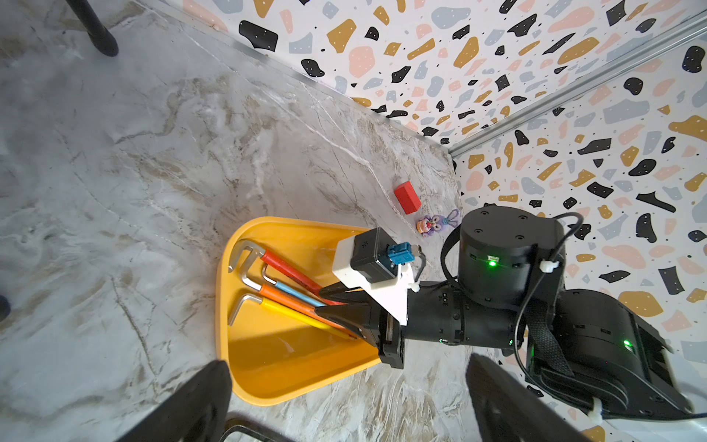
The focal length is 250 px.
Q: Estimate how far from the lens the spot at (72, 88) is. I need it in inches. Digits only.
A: 8.8
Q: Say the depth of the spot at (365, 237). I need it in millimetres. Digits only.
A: 196
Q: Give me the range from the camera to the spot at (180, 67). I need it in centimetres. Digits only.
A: 29.0
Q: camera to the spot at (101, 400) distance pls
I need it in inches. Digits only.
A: 7.6
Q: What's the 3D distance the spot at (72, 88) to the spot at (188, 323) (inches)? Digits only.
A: 8.9
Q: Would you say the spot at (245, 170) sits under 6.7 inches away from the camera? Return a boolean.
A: False
